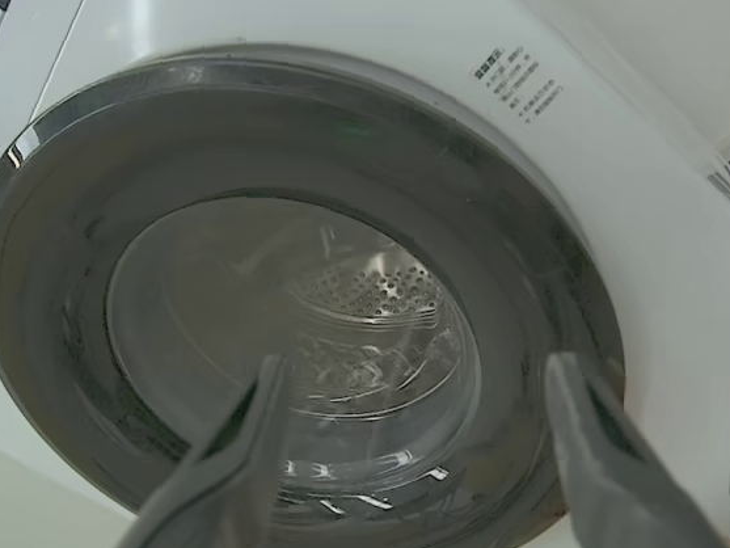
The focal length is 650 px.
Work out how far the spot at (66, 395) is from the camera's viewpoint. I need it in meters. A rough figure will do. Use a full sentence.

The z-distance from the camera to the spot at (66, 395) is 0.55 m.

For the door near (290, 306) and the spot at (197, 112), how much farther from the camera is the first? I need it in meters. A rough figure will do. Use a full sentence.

The distance from the camera to the door near (290, 306) minus the distance to the spot at (197, 112) comes out to 0.19 m.

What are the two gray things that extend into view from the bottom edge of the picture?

Gripper fingers

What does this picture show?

A close-up of a white front-loading washing machine with a round dark-rimmed door, and two gray gripper fingers reaching in from the bottom.

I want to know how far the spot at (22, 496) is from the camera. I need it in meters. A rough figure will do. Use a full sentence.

Seen from the camera, the spot at (22, 496) lies at a depth of 1.30 m.

